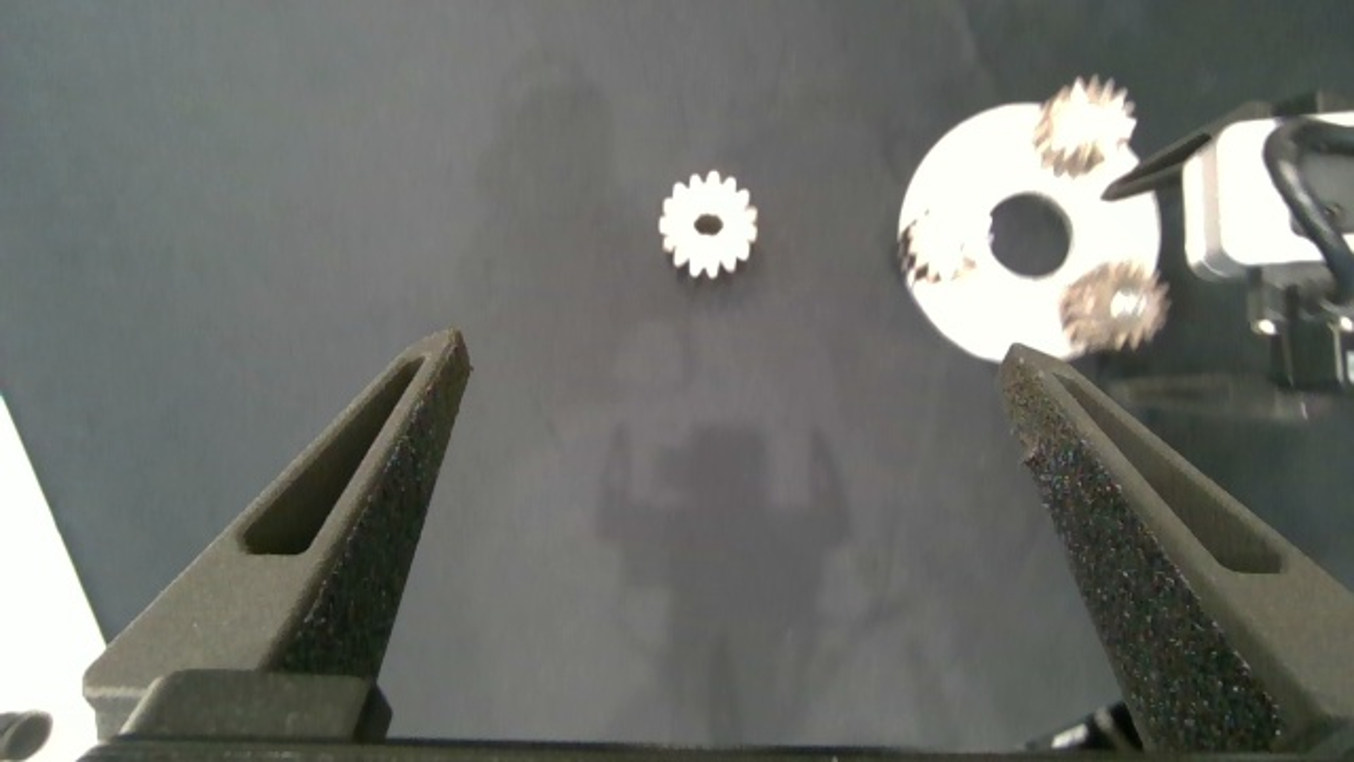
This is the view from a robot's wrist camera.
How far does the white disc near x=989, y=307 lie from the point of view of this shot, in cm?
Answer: 37.6 cm.
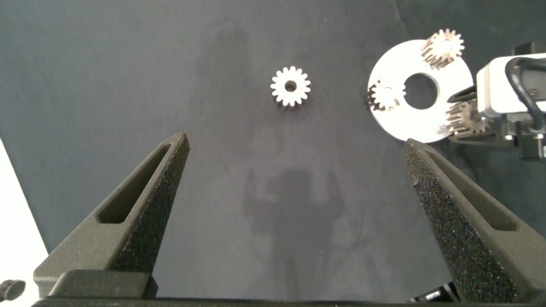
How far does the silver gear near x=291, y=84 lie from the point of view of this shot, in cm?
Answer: 37.5 cm.
